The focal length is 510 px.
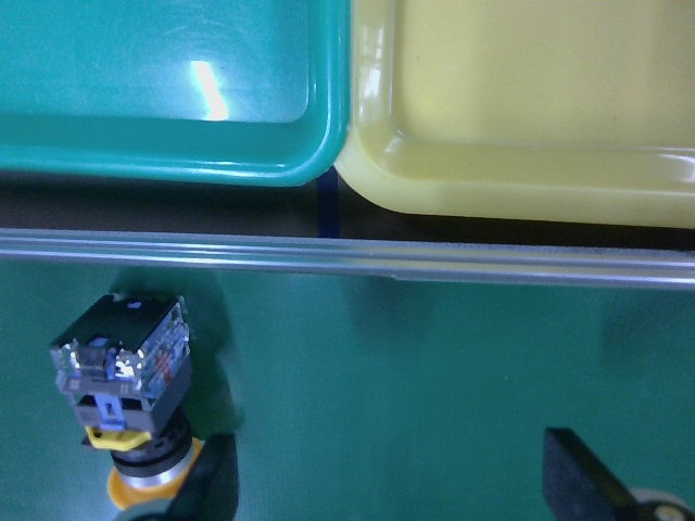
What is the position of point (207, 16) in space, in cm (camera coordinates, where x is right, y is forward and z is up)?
(-5.7, 20.4, 9.9)

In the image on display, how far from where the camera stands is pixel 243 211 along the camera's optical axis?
0.240 meters

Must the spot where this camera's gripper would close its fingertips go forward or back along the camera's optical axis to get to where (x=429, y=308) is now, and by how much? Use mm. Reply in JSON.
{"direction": "forward", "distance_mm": 35}

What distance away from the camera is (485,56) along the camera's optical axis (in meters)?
0.198

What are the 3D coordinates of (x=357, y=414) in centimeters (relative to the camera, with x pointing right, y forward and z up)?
(0.3, 21.0, -6.4)

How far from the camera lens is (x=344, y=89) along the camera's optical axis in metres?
0.181

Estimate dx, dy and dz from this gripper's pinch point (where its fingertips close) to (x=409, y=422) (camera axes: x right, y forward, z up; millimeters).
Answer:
(13, 47, -9)

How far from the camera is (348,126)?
187 mm

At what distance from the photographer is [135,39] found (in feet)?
0.694

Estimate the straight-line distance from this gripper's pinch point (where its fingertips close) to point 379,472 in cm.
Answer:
6.8

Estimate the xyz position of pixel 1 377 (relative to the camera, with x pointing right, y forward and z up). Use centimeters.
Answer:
(-15.5, 22.4, -5.2)

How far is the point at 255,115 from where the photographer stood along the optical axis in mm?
216

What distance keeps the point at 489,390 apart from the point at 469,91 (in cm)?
12.0

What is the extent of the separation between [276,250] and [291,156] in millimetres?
38

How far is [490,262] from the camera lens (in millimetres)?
170

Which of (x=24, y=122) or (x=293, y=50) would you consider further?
(x=24, y=122)

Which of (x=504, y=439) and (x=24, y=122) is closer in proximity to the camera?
(x=504, y=439)

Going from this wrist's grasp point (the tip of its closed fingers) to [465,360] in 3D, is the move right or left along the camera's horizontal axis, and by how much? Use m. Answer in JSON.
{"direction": "right", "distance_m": 0.033}

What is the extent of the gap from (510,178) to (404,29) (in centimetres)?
7.2

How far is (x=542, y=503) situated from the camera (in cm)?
21.4

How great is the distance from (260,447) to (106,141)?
0.489 feet

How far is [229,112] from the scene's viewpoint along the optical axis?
217 mm

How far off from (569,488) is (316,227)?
15.0cm

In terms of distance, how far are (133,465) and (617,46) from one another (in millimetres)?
252

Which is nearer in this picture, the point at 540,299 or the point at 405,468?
the point at 540,299
